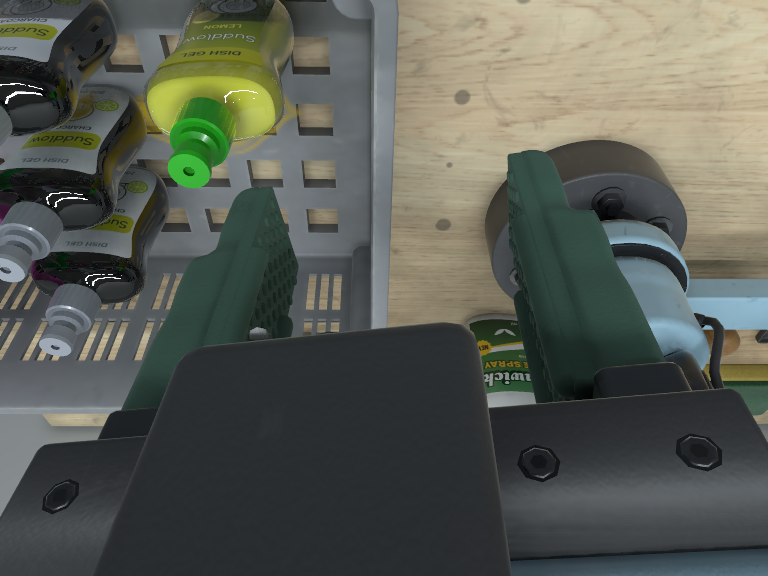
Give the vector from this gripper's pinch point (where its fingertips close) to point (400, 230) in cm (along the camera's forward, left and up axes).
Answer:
(35.9, -1.2, 3.2)

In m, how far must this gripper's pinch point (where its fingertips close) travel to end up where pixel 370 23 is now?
0.26

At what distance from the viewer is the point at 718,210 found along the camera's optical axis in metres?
0.51

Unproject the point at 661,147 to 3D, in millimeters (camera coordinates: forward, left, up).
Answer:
(458, -222, 112)

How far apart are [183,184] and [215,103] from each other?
0.04 meters

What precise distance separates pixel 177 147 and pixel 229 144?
0.03 metres

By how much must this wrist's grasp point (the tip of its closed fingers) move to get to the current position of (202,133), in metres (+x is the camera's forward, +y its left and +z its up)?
(0.099, 0.084, 0.049)

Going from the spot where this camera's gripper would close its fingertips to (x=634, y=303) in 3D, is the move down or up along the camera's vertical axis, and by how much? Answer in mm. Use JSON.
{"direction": "down", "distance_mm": 23}

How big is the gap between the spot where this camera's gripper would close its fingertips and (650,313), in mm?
267

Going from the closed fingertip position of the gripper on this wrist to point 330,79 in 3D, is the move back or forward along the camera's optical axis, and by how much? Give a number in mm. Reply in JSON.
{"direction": "forward", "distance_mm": 243}

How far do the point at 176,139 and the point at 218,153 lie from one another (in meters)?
0.02

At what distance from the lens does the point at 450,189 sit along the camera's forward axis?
48.4cm

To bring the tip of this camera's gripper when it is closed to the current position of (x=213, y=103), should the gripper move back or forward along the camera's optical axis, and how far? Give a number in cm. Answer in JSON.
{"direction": "forward", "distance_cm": 11.0}

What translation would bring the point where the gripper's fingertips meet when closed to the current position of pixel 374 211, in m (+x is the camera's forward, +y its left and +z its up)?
(0.127, 0.008, 0.018)

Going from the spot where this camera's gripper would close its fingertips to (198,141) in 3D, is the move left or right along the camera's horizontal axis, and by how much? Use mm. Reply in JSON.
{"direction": "left", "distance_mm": 86}

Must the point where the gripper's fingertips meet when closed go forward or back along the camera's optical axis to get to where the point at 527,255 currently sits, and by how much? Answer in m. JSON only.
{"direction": "back", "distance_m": 0.044}

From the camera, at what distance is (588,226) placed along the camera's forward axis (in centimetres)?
11.5

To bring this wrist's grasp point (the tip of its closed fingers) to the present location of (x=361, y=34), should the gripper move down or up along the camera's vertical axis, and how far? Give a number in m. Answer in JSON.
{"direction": "up", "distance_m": 0.147}

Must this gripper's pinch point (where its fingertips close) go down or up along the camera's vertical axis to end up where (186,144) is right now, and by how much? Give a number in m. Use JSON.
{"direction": "up", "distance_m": 0.042}

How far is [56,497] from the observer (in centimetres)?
7.4
